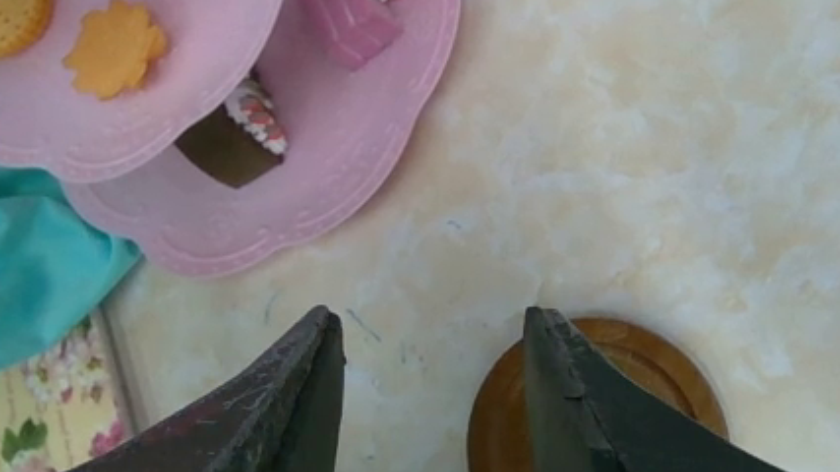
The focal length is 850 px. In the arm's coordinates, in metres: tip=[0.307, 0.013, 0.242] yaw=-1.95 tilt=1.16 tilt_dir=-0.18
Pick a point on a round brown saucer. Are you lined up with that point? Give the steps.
Round brown saucer: at (646, 356)
Spot straight below the gripper: (673, 379)
Error right in the image ≈ -0.008 m
Error up in the image ≈ 0.009 m
Image right, in the arm's axes = (cos(yaw), sin(yaw)) = (cos(-1.95), sin(-1.95)) = (-0.370, -0.929)
Image up, in the arm's axes = (-sin(yaw), cos(yaw)) = (0.929, -0.370)
Move = error right · image right + error up · image up = -0.008 · (-0.370, -0.929) + 0.009 · (0.929, -0.370) = (0.011, 0.004) m
Target = tip + move = (0.307, 0.013) + (0.011, 0.004) = (0.318, 0.017) m
Distance to move = √(0.011² + 0.004²) = 0.012 m
Lined up (within 0.02 m)? 0.012 < 0.02, so yes
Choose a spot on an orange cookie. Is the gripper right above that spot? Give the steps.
Orange cookie: at (119, 42)
Spot straight below the gripper: (673, 379)
Error right in the image ≈ -0.192 m
Error up in the image ≈ 0.133 m
Image right, in the arm's axes = (cos(yaw), sin(yaw)) = (cos(-1.95), sin(-1.95)) = (-0.370, -0.929)
Image up, in the arm's axes = (-sin(yaw), cos(yaw)) = (0.929, -0.370)
Move = error right · image right + error up · image up = -0.192 · (-0.370, -0.929) + 0.133 · (0.929, -0.370) = (0.195, 0.129) m
Target = tip + move = (0.307, 0.013) + (0.195, 0.129) = (0.502, 0.142) m
Distance to move = √(0.195² + 0.129²) = 0.234 m
Lined up (within 0.02 m)? 0.234 ≥ 0.02, so no
